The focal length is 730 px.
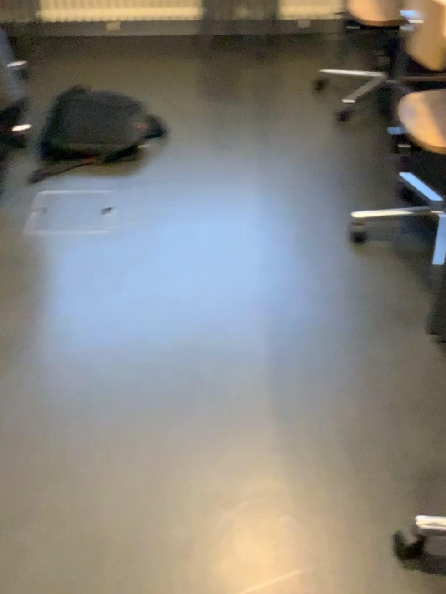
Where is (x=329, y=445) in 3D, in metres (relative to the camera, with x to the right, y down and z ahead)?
(0.25, 0.35, 1.76)

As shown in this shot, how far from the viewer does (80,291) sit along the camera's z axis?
86.8 inches

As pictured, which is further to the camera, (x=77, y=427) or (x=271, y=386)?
(x=271, y=386)

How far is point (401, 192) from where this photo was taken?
2.68 meters

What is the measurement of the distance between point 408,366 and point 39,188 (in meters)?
1.50

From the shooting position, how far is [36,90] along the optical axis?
3689 mm

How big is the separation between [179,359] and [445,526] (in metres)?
0.79

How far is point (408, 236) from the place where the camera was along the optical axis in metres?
2.45

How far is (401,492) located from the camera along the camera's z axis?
1.65m

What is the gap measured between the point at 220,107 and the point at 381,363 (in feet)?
5.54

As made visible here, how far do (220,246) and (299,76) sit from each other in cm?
149

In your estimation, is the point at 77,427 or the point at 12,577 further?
the point at 77,427

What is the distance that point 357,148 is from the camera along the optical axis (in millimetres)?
2951

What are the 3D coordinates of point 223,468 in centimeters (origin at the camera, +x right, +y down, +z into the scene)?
(0, 40, 170)

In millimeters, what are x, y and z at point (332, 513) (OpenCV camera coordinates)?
(238, 467, 1611)

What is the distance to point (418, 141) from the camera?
2.24m

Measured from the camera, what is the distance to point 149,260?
7.67ft

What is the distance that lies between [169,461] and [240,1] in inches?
113

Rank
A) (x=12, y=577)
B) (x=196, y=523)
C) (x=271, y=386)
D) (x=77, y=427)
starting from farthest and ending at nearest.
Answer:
(x=271, y=386) → (x=77, y=427) → (x=196, y=523) → (x=12, y=577)

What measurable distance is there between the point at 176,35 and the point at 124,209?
1.73 metres

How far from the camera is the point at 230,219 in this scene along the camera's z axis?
8.30ft

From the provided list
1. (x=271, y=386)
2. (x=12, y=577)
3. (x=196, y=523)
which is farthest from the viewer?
(x=271, y=386)

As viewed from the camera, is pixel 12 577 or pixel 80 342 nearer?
pixel 12 577
